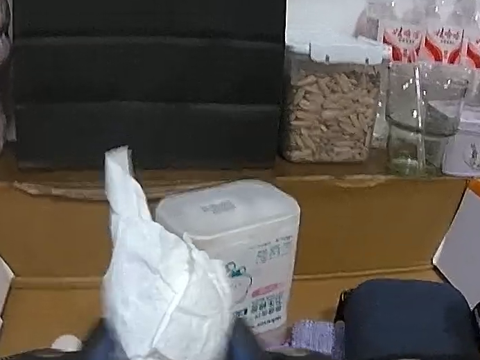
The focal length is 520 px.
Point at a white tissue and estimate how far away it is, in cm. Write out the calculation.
Location: (166, 296)
Edges: (102, 298), (231, 305)
Span in the image = √((231 − 102)² + (305 − 298)²) = 129 px
True span ≈ 3.7 cm
Depth = focal length × true span / span in the image = 520 × 3.7 / 129 = 14.9 cm
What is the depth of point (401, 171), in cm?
50.4
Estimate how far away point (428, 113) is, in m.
0.500
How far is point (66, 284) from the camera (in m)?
0.314
